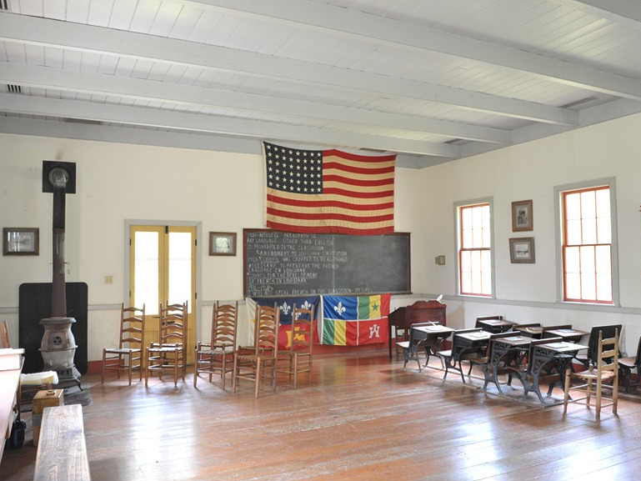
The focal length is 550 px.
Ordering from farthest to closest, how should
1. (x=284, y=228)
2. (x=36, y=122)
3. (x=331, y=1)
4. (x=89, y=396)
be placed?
1. (x=284, y=228)
2. (x=36, y=122)
3. (x=89, y=396)
4. (x=331, y=1)

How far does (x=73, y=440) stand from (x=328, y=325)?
5.93 metres

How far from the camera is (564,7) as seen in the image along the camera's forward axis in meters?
4.46

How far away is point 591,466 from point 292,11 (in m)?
4.12

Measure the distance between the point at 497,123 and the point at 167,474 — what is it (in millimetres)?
6570

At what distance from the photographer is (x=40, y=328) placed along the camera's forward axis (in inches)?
290

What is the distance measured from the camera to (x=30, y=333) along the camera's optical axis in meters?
7.32

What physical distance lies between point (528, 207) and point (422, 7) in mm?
4561

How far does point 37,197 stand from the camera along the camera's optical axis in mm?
7443

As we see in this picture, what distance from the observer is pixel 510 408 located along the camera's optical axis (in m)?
5.75

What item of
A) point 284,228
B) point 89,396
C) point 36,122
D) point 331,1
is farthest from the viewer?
point 284,228

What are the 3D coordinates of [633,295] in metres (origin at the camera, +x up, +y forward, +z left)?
(-0.68, 6.78, -3.85)

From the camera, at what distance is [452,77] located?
241 inches

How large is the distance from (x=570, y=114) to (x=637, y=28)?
2.93m

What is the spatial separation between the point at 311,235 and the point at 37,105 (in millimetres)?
4458

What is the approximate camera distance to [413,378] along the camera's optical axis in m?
7.32

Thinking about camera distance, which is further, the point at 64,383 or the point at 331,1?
the point at 64,383

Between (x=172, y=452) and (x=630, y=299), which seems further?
(x=630, y=299)

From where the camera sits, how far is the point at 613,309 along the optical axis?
22.8 feet

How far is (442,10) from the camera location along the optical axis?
4.49 metres

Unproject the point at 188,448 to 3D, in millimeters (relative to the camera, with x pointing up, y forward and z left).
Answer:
(-1745, 4567, 1103)

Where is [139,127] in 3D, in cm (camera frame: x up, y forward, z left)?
(166, 800, 265)

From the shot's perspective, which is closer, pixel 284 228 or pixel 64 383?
pixel 64 383
